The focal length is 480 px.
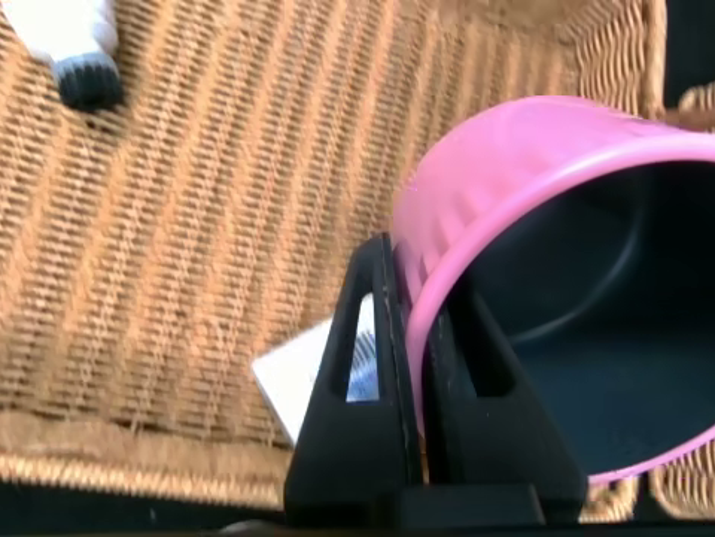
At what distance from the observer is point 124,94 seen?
239 millimetres

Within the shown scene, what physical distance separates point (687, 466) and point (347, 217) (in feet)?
0.80

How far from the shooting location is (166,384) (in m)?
0.23

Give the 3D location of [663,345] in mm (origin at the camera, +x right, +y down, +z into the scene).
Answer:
(71, 18, 111)

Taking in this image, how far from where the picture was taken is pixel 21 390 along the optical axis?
20.9 cm

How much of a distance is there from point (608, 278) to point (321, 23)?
22.6 cm

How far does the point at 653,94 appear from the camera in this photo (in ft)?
0.86

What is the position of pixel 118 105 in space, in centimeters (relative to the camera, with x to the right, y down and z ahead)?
(-11.8, -8.1, 23.7)

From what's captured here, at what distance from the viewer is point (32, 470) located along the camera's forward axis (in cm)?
15.5

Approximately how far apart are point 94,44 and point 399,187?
163mm

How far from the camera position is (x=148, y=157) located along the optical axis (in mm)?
238

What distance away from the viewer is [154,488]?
16.4 centimetres

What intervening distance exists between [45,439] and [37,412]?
0.121 ft

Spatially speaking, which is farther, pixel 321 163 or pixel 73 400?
pixel 321 163

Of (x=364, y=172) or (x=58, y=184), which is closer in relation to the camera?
(x=58, y=184)

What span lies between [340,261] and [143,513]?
151 millimetres

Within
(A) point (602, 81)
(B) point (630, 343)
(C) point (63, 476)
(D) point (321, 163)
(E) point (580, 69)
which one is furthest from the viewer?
(E) point (580, 69)

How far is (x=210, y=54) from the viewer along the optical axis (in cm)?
25.4

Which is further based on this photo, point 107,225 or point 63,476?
point 107,225

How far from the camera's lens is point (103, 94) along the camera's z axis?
0.22m

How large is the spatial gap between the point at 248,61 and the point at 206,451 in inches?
7.82

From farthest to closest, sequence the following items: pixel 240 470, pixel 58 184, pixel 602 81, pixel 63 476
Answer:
pixel 602 81
pixel 58 184
pixel 240 470
pixel 63 476

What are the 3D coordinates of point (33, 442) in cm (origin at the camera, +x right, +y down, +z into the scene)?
(-11.8, 6.3, 17.4)
